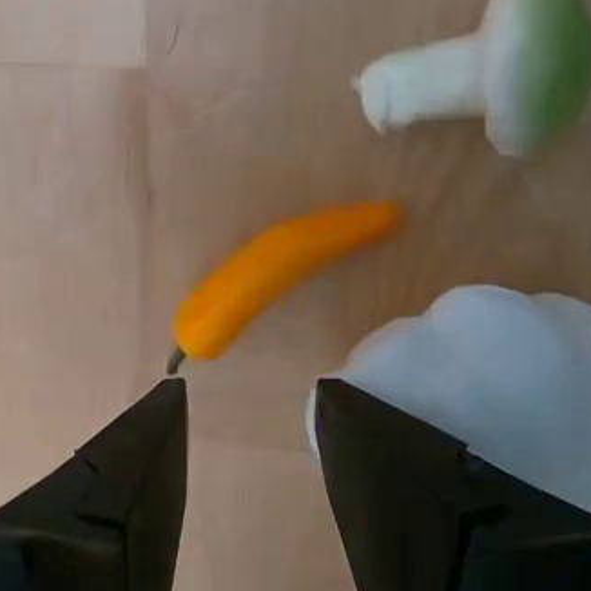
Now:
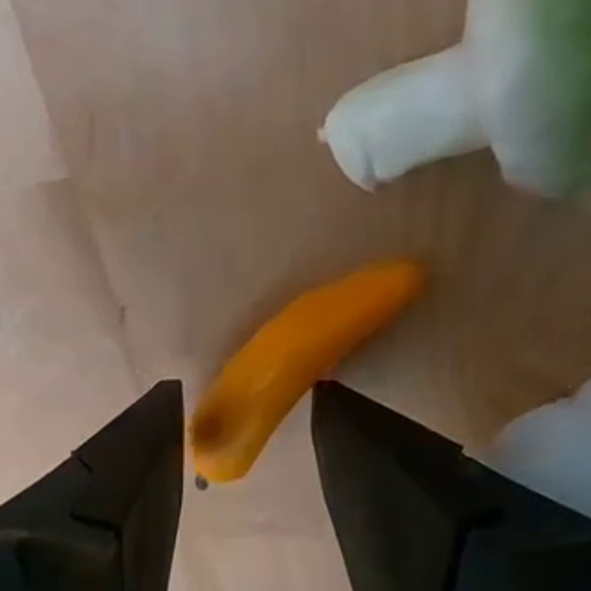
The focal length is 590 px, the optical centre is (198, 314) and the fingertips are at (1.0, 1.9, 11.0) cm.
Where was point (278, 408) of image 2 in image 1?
[258, 305]
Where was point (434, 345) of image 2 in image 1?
[394, 273]
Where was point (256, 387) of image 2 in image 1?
[243, 285]
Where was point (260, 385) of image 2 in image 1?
[247, 284]
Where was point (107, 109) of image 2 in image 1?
[195, 19]
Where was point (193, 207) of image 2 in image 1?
[237, 119]
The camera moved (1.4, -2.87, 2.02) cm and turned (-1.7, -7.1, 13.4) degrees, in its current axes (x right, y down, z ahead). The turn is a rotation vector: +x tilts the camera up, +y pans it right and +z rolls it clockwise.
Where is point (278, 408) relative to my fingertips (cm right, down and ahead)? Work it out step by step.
Same point in image 1: (258, 305)
Lens distortion: small
With the camera's turn undone = (258, 305) rotated by (1.7, 7.1, -13.4) degrees = (327, 265)
Parallax in y = 265 - 408 = -143 px
Pixels from centre = 265 - 314 = -49 px
Depth = (focal length * move down - pixels from centre * move ahead) / parallax = (590 * (-2.87) - (-49) * 2.02) / (-143) = (-1693.3 - (-98.98)) / (-143) = -1594.32 / (-143) = 11.1 cm
Right of the camera = (x - centre x) * depth / focal length = (278 - 198) * 11.1 / 590 = 1.5 cm
Down from the camera = (y - centre y) * depth / focal length = (408 - 314) * 11.1 / 590 = 1.8 cm
From the fingertips = (right, down, depth) - fingertips = (1.5, 1.8, 11.1) - (1.0, 1.9, 11.0) = (0.5, -0.1, 0.1) cm
Between the fingers? yes
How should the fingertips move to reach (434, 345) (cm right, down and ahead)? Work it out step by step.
Same point in image 1: (394, 273)
Lens distortion: small
With the camera's turn undone = (394, 273) rotated by (1.7, 7.1, -13.4) degrees = (461, 197)
Parallax in y = 197 - 345 = -148 px
Pixels from centre = 197 - 314 = -117 px
Depth = (focal length * move down - pixels from centre * move ahead) / parallax = (590 * (-2.87) - (-117) * 2.02) / (-148) = (-1693.3 - (-236.34)) / (-148) = -1456.96 / (-148) = 9.8 cm
Right of the camera = (x - centre x) * depth / focal length = (434 - 198) * 9.8 / 590 = 3.9 cm
Down from the camera = (y - centre y) * depth / focal length = (345 - 314) * 9.8 / 590 = 0.5 cm
From the fingertips = (right, down, depth) - fingertips = (3.9, 0.5, 9.8) - (1.0, 1.9, 11.0) = (2.9, -1.4, -1.2) cm
Between the fingers? maybe
